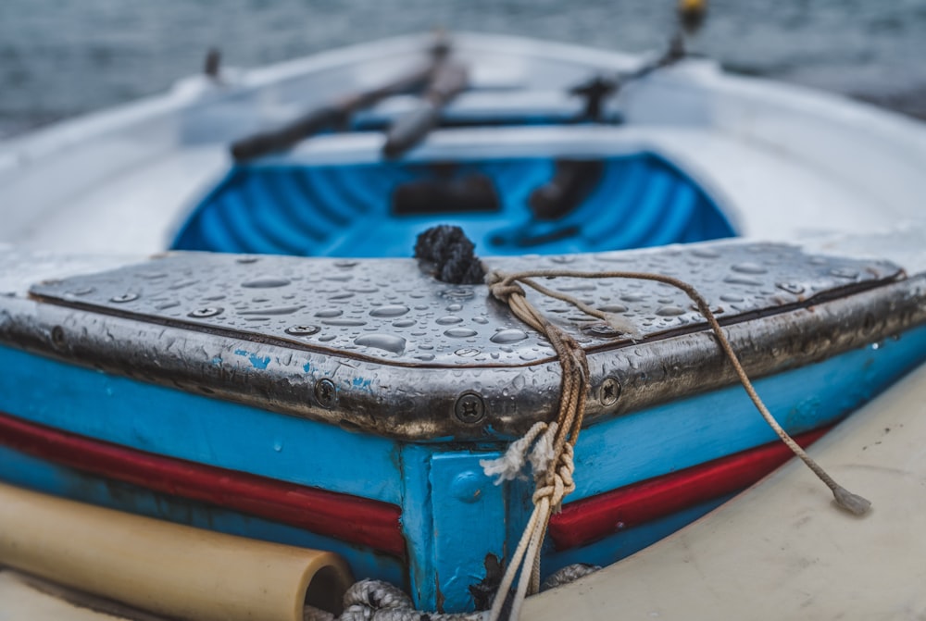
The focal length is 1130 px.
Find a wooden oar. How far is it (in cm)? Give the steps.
Location: (334, 111)
Opposite edges: (234, 157), (447, 50)
Size in pixels = √((447 − 234)² + (157 − 50)²) = 238 px
True size ≈ 42.0 cm
Depth = focal length × true size ÷ size in pixels = 1130 × 42.0 ÷ 238 = 199.4 cm
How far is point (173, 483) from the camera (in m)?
0.964
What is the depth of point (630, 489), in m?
0.905
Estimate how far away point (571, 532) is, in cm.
88.7
